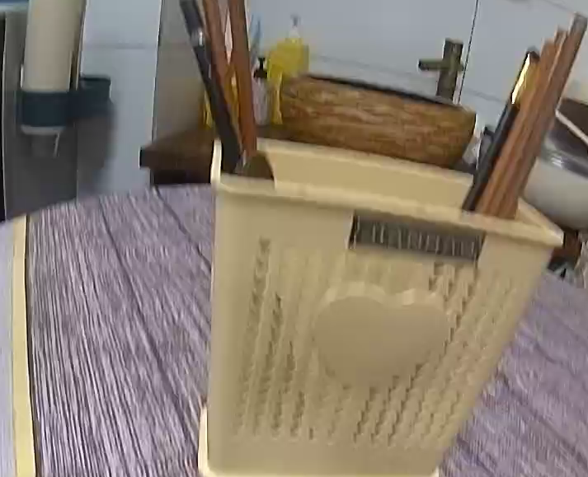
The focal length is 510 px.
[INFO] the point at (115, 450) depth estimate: 23.6 centimetres
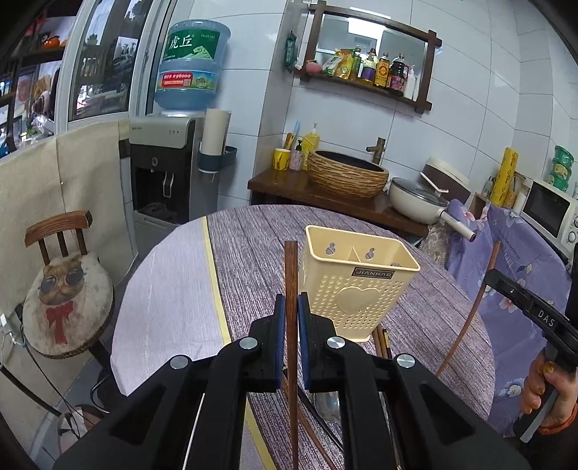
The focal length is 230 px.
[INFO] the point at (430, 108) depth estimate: 91.9 centimetres
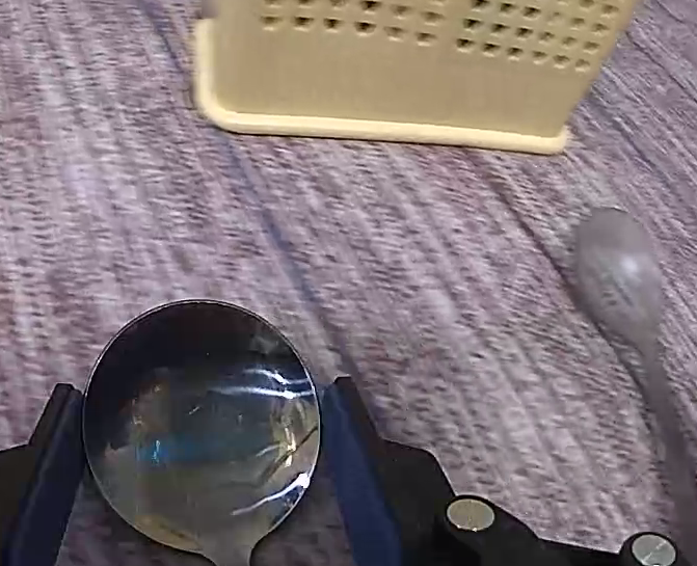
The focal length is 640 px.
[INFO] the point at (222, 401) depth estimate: 11.2 centimetres
